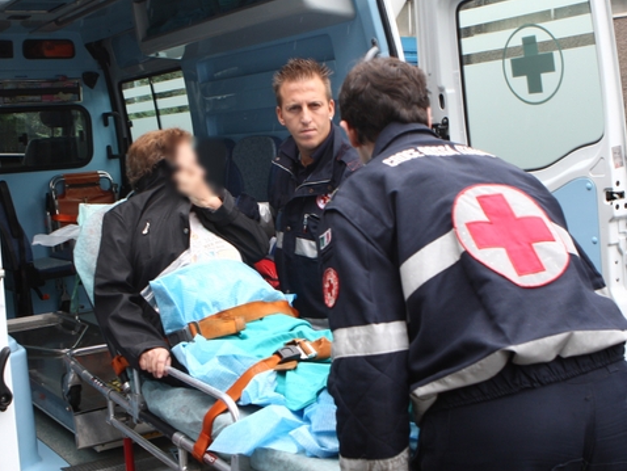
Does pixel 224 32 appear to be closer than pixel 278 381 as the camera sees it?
No

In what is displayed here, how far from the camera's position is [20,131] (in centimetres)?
620

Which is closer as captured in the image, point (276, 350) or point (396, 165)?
point (396, 165)

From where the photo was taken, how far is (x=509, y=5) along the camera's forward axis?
304cm

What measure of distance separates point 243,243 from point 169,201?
35cm

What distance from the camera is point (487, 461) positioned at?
1.67m

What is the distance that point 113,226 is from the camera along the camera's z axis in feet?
10.2

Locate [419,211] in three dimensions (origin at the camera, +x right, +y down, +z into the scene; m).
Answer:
(0.22, -0.05, 1.79)

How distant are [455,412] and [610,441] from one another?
0.32 meters

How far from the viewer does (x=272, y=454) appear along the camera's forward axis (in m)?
2.18

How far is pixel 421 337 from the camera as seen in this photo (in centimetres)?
174

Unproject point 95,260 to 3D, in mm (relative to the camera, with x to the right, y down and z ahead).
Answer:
(-858, 98, 3295)

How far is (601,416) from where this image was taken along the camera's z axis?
1.74 metres

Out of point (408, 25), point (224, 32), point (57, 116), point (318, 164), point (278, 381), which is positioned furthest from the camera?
point (408, 25)

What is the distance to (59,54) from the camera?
6277 mm

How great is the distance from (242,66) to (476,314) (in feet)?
11.8

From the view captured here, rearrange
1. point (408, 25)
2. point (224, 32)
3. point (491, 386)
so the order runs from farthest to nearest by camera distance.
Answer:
point (408, 25) → point (224, 32) → point (491, 386)

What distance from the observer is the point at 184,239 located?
3247mm

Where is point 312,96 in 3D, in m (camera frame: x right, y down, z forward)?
(0.00, -0.53, 3.25)

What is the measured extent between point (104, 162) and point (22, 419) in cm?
381

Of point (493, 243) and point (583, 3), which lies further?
point (583, 3)

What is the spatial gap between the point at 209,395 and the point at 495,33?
5.46ft

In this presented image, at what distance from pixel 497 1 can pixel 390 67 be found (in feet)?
4.09
